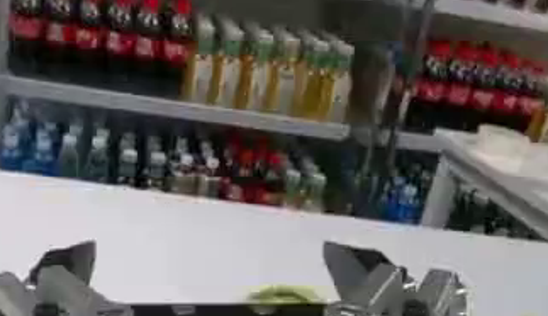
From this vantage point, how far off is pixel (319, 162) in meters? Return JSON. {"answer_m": 1.62}
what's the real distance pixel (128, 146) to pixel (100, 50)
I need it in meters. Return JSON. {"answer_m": 0.27}
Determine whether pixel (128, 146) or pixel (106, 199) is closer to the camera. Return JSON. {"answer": "pixel (106, 199)"}
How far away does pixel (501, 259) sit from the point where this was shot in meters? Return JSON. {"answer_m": 0.73}
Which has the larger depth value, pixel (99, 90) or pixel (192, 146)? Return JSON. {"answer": "pixel (192, 146)"}
